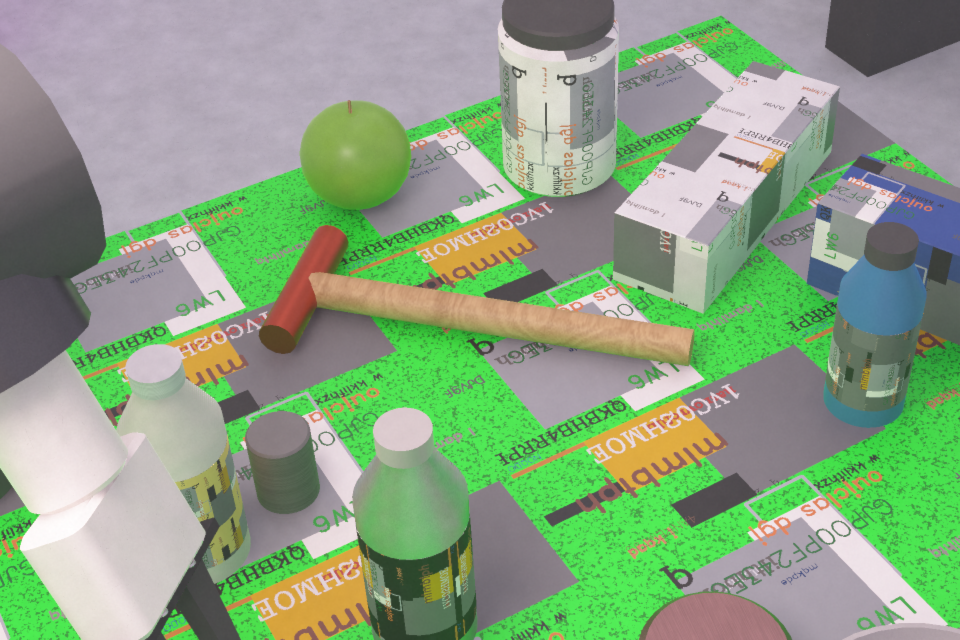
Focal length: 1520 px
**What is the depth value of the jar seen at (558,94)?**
Depth: 1.088 m.

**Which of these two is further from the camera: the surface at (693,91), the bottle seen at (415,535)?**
The farther one is the surface at (693,91).

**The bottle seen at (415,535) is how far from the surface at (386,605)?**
Somewhere around 0.066 m.

